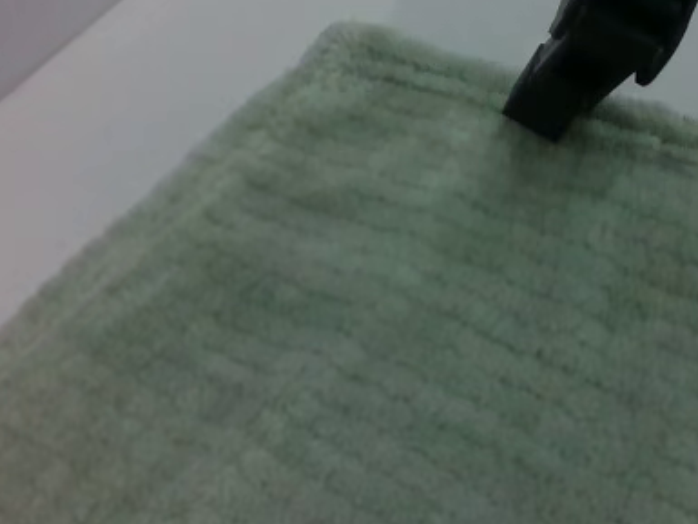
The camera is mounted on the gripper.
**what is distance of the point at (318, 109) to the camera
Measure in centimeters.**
Around 35.0 centimeters.

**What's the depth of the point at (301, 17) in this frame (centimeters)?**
Estimated at 39.8 centimeters.

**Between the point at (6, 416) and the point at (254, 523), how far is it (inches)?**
Just about 3.2 inches.

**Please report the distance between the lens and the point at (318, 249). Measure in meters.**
Close to 0.311 meters.

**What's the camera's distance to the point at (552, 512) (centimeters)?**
24.1 centimeters, roughly.

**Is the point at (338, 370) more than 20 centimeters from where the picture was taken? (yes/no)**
Yes.

